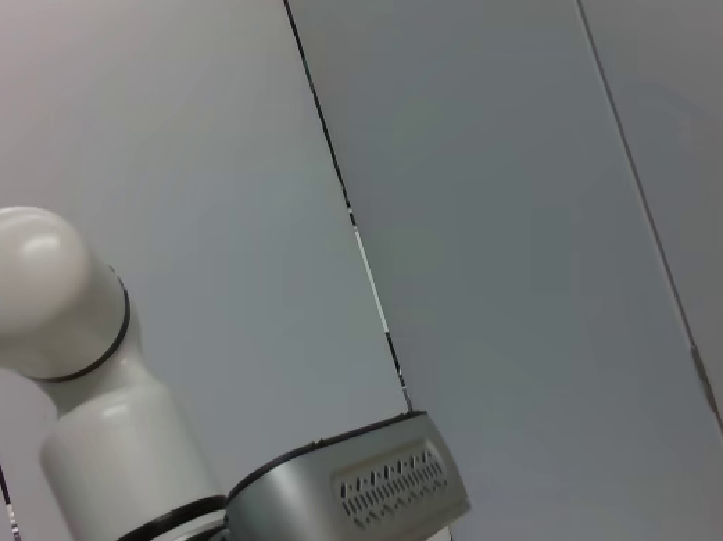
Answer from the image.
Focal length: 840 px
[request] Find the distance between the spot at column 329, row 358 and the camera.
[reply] 909 mm
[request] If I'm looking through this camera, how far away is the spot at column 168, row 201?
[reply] 881 mm
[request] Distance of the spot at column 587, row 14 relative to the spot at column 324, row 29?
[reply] 385 mm
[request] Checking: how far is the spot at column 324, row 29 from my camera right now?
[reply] 905 mm
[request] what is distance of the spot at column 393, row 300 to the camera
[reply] 912 mm
